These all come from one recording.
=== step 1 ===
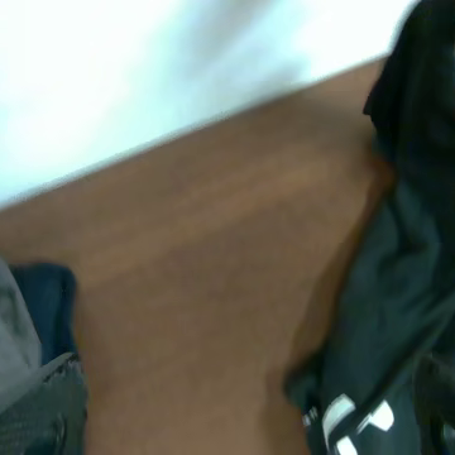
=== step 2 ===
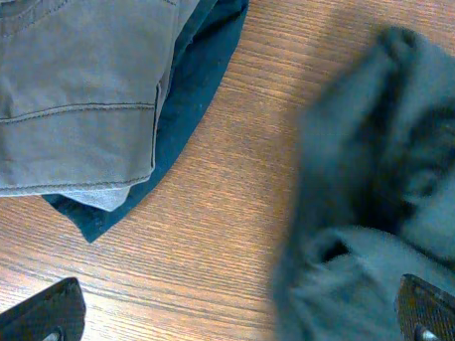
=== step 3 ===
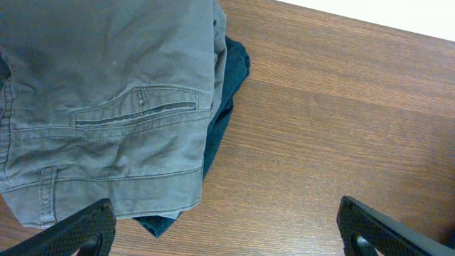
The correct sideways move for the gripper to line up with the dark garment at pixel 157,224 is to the left.
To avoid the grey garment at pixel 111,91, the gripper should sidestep right.
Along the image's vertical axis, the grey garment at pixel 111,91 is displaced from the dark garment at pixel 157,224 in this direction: up.
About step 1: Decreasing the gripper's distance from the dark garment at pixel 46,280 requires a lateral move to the left.
